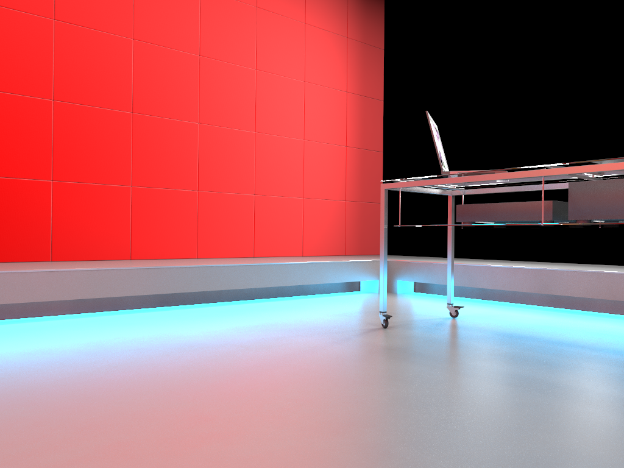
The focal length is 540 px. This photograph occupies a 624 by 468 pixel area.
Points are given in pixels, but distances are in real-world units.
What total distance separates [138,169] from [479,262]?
2460mm

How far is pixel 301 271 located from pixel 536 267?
57.4 inches

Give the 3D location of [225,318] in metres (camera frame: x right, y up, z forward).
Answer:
(-0.44, -0.43, 2.77)

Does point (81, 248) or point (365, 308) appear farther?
point (81, 248)

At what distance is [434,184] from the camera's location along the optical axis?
2.30 meters

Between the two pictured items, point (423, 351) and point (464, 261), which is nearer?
point (423, 351)

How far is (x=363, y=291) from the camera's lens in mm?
4191

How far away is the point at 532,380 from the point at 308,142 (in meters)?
3.35

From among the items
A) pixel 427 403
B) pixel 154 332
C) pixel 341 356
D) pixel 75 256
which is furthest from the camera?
pixel 75 256

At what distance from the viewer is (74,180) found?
3.43 meters

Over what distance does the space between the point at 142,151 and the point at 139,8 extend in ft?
3.20

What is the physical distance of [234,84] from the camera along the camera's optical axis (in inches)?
165

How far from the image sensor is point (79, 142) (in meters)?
3.45

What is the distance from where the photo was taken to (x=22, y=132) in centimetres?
324

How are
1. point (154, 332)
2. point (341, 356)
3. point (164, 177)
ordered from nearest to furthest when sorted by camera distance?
point (341, 356) → point (154, 332) → point (164, 177)

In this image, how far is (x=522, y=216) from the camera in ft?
7.09

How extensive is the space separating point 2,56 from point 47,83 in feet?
0.89

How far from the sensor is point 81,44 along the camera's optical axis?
3455 millimetres

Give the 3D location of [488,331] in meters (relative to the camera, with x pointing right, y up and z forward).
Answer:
(0.80, -0.44, 2.45)

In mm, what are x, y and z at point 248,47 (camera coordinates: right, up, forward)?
(-502, 1474, 4264)

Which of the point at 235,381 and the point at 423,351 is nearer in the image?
the point at 235,381

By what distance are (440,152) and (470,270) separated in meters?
1.33

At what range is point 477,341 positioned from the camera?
7.28 ft
